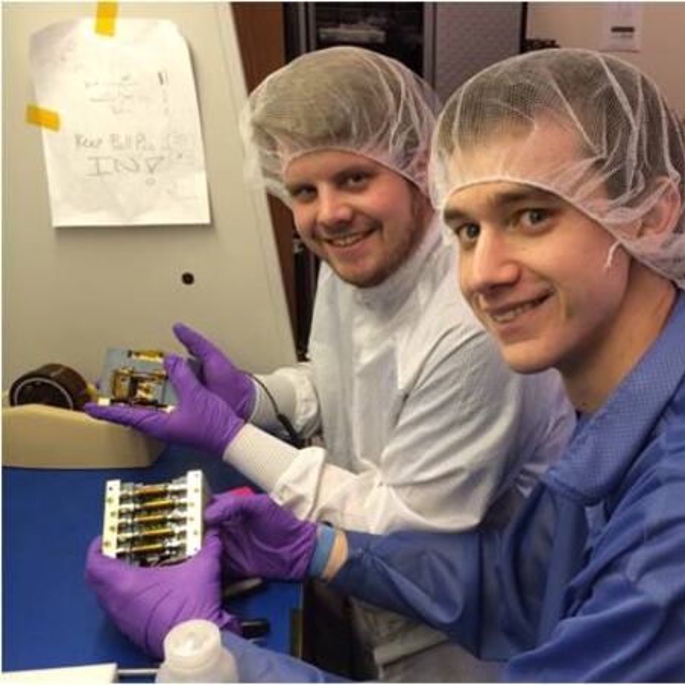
**Question:** Please tell me how long the white sleeve cuff seen at column 280, row 468 is.
**Answer:** 0.105 m.

**Question:** Jaw opening for the purple nitrile glove seen at column 184, row 419?
**Answer:** 0.089 m.

**Question:** Does the electronic component on board seen at column 154, row 520 fit in 0.14 m of space side to side? (yes/no)
**Answer:** Yes.

